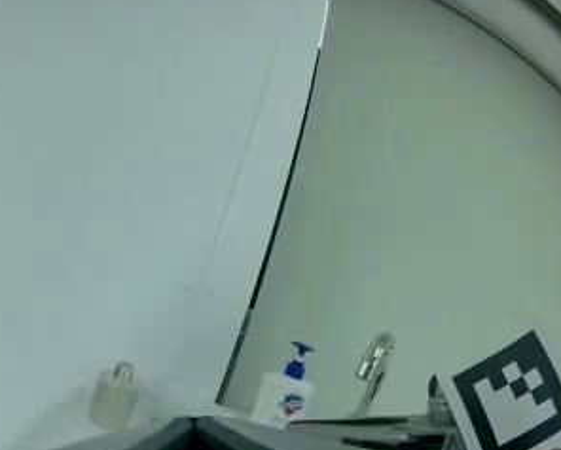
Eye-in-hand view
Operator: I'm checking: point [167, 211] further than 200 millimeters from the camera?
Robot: yes
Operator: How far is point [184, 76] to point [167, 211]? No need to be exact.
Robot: 327 millimeters
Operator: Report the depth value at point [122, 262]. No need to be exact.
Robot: 473 millimeters
